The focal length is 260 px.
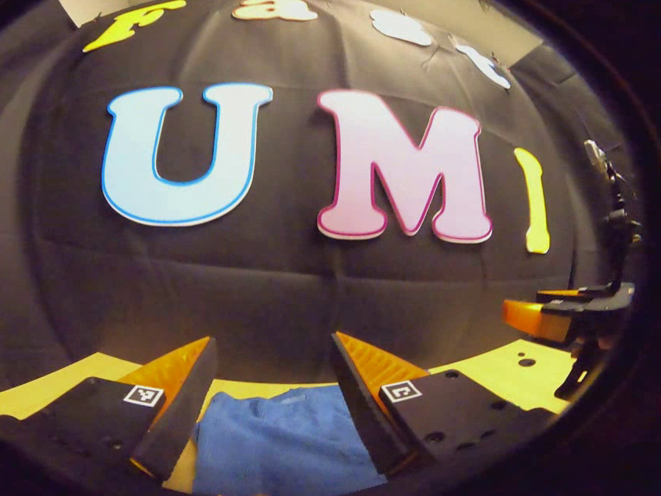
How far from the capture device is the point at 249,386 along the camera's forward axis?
0.367 m

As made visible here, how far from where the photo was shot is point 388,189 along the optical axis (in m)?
0.391

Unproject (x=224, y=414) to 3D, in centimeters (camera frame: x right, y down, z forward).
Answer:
(-14.4, 30.4, 28.7)

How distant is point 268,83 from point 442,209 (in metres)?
0.389

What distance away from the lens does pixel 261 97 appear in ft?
1.086

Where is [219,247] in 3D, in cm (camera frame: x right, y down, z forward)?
(-16.4, -0.1, 34.6)

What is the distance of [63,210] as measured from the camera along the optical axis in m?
0.256

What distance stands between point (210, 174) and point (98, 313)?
0.361 metres

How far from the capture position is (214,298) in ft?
1.138

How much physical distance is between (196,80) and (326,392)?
26.32 inches

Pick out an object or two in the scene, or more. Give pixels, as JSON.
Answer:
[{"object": "light wooden table", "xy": [503, 379]}, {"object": "dark stand", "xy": [616, 211]}, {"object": "blue knitted garment", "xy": [279, 443]}]

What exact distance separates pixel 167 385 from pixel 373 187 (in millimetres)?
389

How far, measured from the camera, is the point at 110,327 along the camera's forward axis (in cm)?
30.4

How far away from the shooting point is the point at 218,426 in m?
0.257

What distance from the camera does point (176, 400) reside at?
0.062 meters
